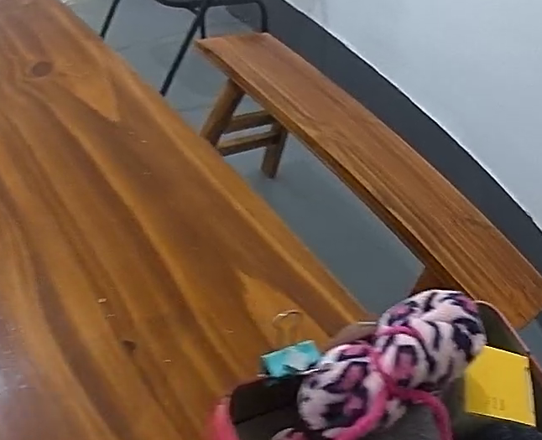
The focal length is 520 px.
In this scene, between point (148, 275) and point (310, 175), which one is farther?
point (310, 175)

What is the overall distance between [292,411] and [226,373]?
53 mm

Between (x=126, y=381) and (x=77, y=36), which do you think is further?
(x=77, y=36)

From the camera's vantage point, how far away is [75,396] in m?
0.245

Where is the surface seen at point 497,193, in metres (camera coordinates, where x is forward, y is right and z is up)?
(1.503, 0.693, 0.110)

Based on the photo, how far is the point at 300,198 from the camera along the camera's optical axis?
5.273ft

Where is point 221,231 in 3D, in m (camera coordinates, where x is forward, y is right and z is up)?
(0.353, -0.033, -0.008)

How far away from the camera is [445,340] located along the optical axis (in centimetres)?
20.1

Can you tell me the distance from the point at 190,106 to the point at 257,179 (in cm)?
44.4

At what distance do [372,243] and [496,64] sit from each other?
2.232 feet

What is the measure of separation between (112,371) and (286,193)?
53.93 inches

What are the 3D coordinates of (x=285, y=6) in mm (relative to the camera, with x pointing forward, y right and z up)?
(2170, 57, 965)

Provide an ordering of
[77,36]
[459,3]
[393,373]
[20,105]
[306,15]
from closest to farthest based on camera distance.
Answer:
[393,373]
[20,105]
[77,36]
[459,3]
[306,15]

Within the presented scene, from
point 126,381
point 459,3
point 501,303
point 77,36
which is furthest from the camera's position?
point 459,3

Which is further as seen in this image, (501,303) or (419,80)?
(419,80)

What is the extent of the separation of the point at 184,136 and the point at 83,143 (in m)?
0.083

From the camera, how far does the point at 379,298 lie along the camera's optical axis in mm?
1384

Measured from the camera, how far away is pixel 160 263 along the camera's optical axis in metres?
0.322

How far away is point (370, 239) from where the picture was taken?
154.9 centimetres

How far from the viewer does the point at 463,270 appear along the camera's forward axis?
0.853 meters

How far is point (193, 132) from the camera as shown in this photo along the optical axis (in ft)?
1.416

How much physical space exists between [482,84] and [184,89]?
3.464 feet

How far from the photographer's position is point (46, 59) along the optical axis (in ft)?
1.587
